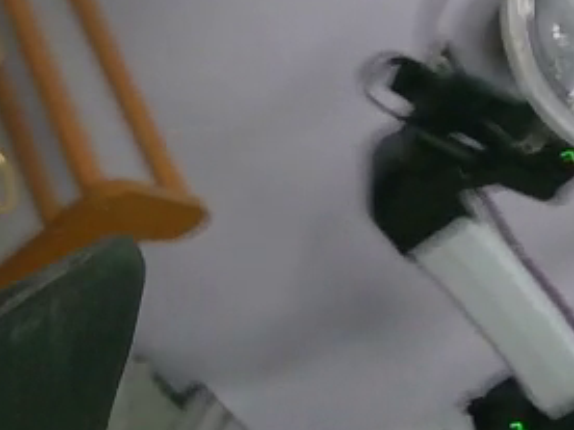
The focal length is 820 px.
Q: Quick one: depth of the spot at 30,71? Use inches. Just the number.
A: 21.3
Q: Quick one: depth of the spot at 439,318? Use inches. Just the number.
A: 36.7
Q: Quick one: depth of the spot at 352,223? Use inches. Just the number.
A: 36.0
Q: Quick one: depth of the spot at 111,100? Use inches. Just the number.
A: 23.8
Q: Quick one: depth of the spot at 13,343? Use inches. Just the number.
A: 4.1
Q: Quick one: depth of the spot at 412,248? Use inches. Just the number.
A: 21.8
